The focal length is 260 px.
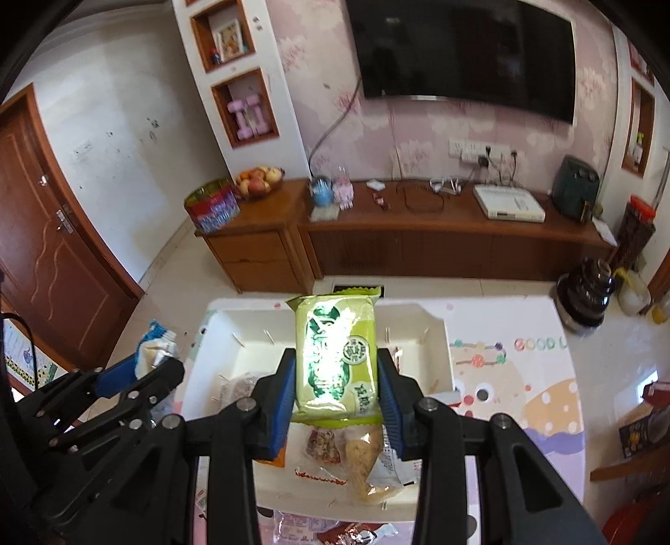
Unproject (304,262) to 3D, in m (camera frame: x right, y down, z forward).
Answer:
(-0.148, -0.126, 1.215)

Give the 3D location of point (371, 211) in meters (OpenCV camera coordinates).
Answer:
(0.159, -0.343, 1.093)

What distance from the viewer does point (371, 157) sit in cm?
118.1

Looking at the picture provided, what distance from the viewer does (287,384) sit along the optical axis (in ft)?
0.30

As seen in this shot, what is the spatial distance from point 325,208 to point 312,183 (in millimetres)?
134

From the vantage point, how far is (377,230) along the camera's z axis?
3.503 ft

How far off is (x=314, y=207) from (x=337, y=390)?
1174mm

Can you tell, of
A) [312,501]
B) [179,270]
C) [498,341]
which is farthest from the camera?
[179,270]

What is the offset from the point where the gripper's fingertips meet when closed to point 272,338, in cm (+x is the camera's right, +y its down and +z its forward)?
(-9.7, 3.9, 25.1)

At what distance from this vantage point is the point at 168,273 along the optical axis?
1.74 meters

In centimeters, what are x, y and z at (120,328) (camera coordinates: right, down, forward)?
(-167.7, 30.6, 145.6)

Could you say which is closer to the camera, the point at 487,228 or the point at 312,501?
the point at 312,501

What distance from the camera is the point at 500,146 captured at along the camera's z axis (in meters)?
0.94

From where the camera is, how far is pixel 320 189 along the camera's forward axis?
111.7 centimetres

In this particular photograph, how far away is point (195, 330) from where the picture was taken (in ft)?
4.29

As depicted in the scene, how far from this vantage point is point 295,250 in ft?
3.64

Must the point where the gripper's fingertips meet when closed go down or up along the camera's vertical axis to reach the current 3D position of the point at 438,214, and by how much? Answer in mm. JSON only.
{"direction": "up", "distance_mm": 357}

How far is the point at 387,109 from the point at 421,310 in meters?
1.09

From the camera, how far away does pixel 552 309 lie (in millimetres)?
324

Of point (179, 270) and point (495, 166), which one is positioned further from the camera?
point (179, 270)

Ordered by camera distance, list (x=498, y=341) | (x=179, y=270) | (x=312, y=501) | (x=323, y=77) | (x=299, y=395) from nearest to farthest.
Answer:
(x=299, y=395) → (x=312, y=501) → (x=498, y=341) → (x=323, y=77) → (x=179, y=270)

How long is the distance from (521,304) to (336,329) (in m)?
0.39

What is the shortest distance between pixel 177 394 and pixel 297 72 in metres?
1.30

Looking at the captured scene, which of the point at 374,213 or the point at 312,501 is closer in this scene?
the point at 312,501

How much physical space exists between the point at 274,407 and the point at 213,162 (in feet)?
9.76

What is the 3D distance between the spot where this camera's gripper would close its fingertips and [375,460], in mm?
173

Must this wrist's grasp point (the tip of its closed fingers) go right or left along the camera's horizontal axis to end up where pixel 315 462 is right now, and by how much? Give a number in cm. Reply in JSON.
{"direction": "left", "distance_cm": 2.5}
